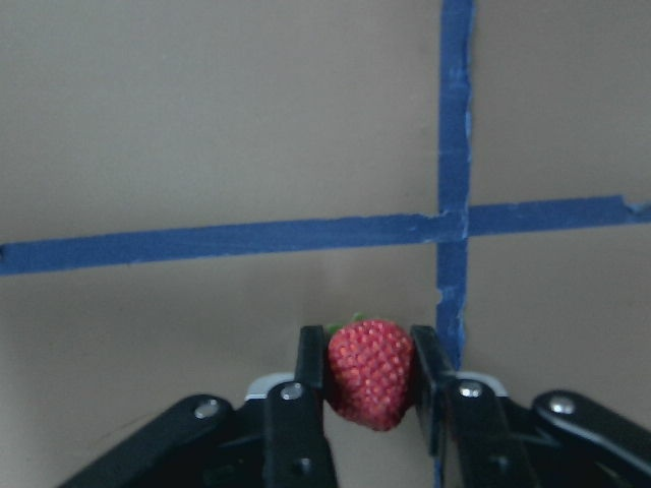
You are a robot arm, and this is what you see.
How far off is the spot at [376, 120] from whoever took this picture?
13.7 cm
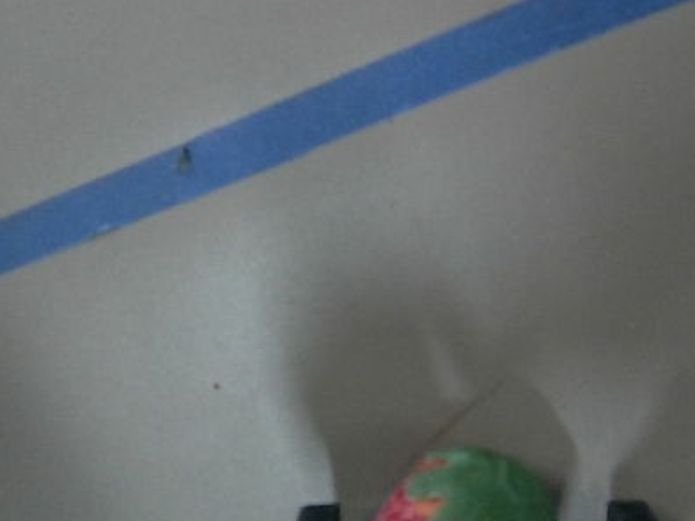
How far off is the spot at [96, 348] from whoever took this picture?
16.4 cm
